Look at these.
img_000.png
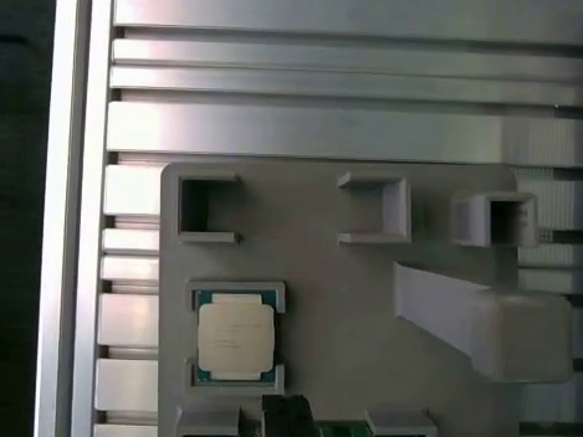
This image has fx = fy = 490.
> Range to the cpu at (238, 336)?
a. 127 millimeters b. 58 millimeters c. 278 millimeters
c.
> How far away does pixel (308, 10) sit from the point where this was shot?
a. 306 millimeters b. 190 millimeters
a.
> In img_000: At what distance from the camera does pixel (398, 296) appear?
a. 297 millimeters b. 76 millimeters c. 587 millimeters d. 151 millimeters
a.
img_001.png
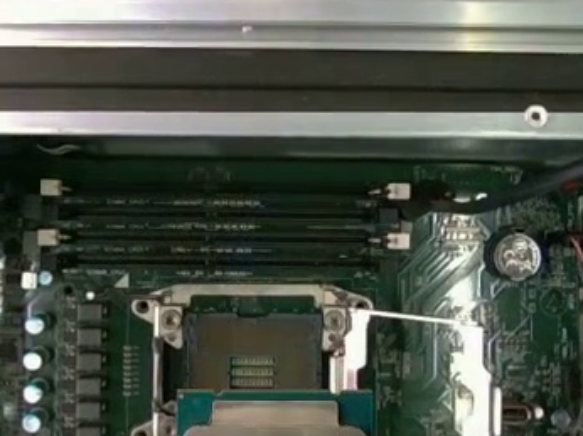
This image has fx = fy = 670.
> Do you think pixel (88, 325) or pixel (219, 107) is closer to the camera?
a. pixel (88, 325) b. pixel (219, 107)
b.
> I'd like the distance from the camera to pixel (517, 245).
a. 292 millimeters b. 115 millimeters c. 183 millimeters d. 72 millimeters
a.
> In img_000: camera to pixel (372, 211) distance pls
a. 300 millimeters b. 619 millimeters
a.
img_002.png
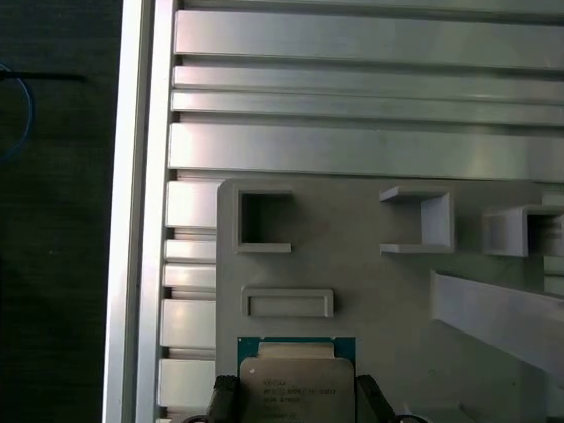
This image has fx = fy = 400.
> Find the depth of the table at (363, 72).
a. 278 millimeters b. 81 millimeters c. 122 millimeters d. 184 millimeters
a.
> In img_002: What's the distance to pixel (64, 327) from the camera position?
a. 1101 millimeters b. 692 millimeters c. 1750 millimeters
a.
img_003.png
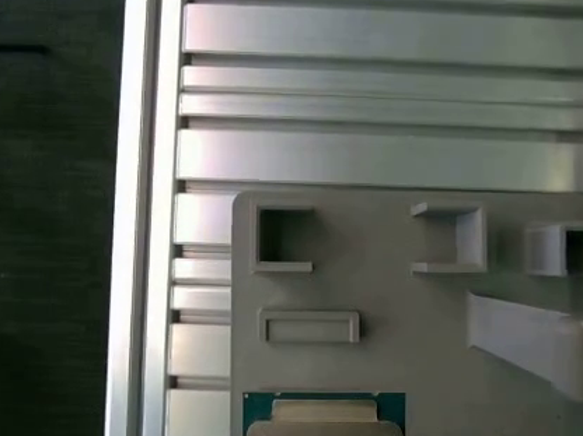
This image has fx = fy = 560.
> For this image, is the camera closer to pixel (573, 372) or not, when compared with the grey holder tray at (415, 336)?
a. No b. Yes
b.
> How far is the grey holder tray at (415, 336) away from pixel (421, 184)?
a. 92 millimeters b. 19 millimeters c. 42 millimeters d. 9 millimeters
a.
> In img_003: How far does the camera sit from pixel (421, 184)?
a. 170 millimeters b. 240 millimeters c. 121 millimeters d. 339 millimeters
d.
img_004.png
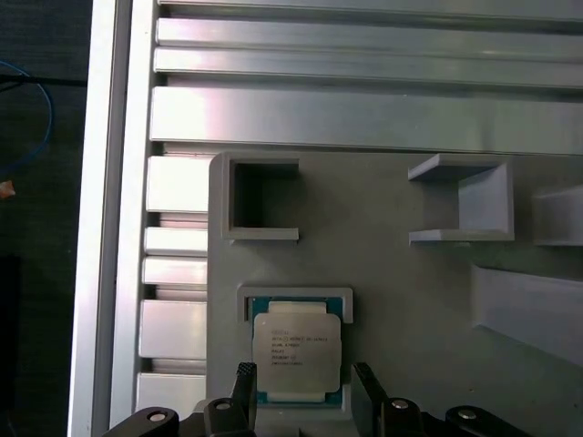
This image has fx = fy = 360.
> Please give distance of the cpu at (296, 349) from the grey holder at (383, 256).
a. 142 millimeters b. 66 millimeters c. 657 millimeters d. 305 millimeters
b.
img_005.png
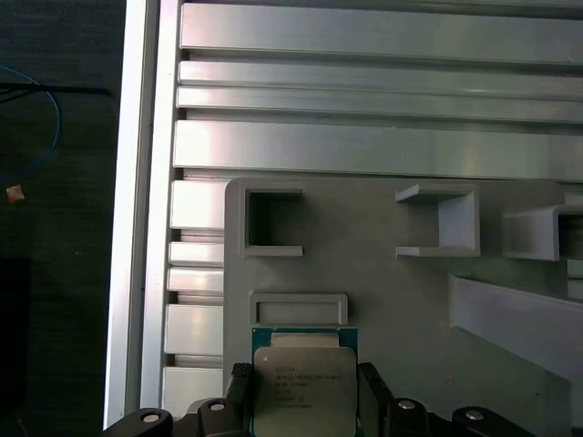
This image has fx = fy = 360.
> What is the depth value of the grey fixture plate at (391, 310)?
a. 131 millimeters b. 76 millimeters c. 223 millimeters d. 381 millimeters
c.
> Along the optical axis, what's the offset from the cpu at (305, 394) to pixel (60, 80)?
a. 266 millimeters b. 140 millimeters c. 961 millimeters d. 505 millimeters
c.
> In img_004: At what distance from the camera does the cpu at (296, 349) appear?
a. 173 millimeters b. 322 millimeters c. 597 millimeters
a.
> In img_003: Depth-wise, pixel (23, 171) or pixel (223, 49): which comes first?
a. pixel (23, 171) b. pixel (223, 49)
b.
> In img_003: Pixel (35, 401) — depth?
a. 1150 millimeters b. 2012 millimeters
a.
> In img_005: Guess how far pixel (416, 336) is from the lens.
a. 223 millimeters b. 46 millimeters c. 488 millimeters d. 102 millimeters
a.
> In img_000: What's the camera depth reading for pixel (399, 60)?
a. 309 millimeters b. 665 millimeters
a.
